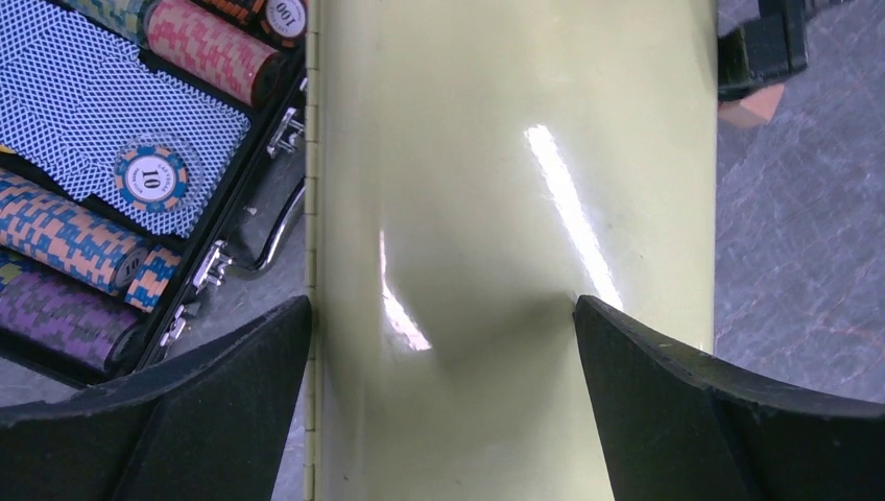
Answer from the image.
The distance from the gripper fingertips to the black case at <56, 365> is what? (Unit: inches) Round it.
10in.
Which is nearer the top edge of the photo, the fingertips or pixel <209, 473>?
The fingertips.
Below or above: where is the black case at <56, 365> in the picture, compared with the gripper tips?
Below.
